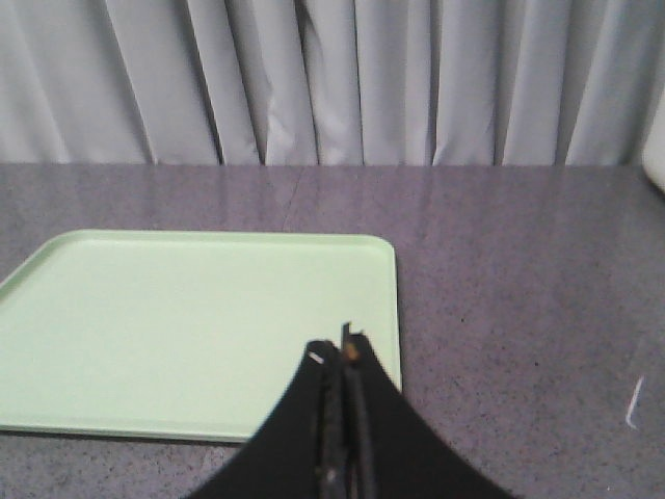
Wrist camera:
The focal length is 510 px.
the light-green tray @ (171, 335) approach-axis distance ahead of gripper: 27.7 cm
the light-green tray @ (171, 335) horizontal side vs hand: left
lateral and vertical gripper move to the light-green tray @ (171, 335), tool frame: left: 13.7 cm, down: 15.7 cm
